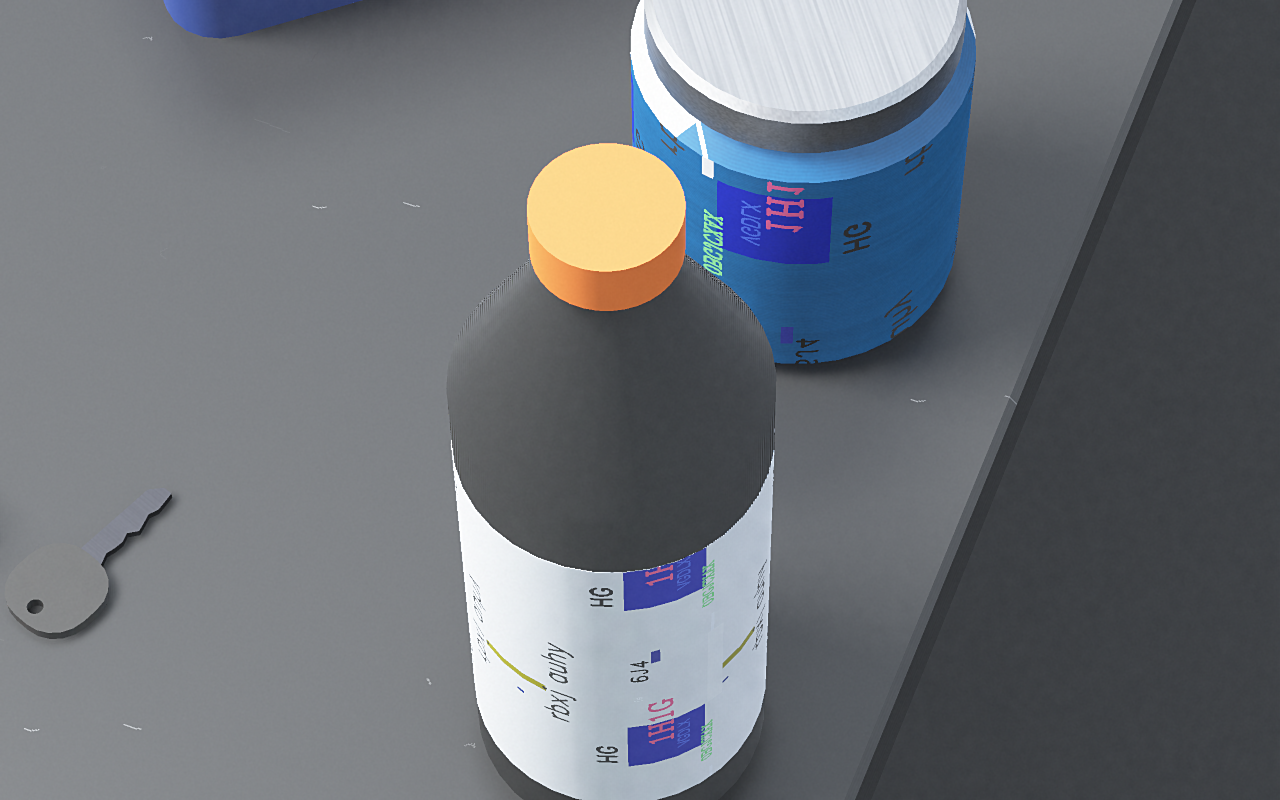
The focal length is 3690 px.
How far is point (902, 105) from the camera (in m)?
0.84
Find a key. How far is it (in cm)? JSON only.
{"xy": [75, 574], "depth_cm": 88.0}
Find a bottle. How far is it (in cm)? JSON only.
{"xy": [614, 497], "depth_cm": 72.7}
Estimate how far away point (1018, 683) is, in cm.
154.7
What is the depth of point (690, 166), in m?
0.86
